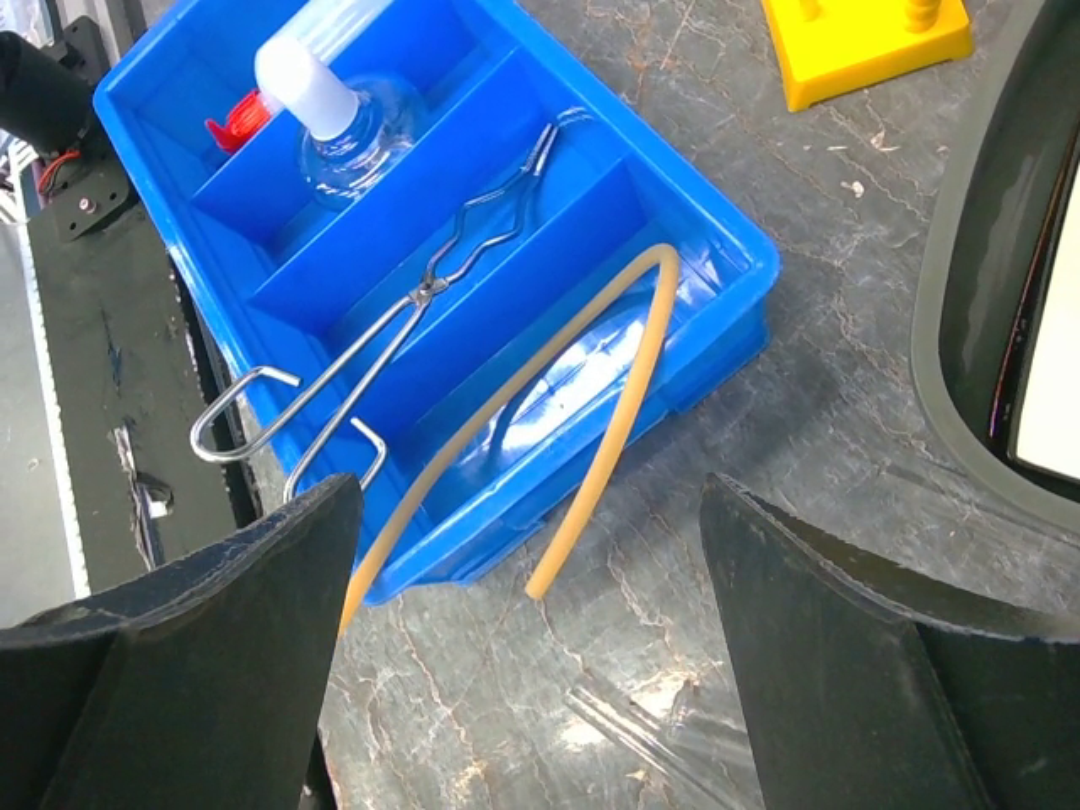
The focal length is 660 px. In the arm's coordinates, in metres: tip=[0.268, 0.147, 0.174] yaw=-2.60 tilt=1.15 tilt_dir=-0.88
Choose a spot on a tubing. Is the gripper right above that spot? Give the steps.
Tubing: pixel (662, 253)
Where the gripper would land: (645, 541)
Error right in the image: about 0.023 m
Error up in the image: about 0.105 m
Image right, in the arm's axes = (cos(yaw), sin(yaw)) = (cos(-2.60), sin(-2.60)) = (-0.857, -0.516)
Image up, in the arm's axes = (-sin(yaw), cos(yaw)) = (0.516, -0.857)
Move = error right * image right + error up * image up = 0.023 * (-0.857, -0.516) + 0.105 * (0.516, -0.857) = (0.034, -0.102) m
New position = tip + move = (0.268, 0.147) + (0.034, -0.102) = (0.302, 0.045) m
Length of the move = sqrt(0.034^2 + (-0.102)^2) = 0.108 m
Lined up (within 0.02 m)? 0.108 >= 0.02, so no
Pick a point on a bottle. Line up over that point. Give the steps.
Bottle: pixel (365, 122)
Where the gripper would land: (645, 541)
Error right in the image: about -0.115 m
Error up in the image: about 0.200 m
Image right, in the arm's axes = (cos(yaw), sin(yaw)) = (cos(-2.60), sin(-2.60)) = (-0.857, -0.516)
Image up, in the arm's axes = (-sin(yaw), cos(yaw)) = (0.516, -0.857)
Move = error right * image right + error up * image up = -0.115 * (-0.857, -0.516) + 0.200 * (0.516, -0.857) = (0.202, -0.112) m
New position = tip + move = (0.268, 0.147) + (0.202, -0.112) = (0.470, 0.035) m
Length of the move = sqrt(0.202^2 + (-0.112)^2) = 0.231 m
Lined up to begin with (within 0.02 m)? 0.231 >= 0.02, so no
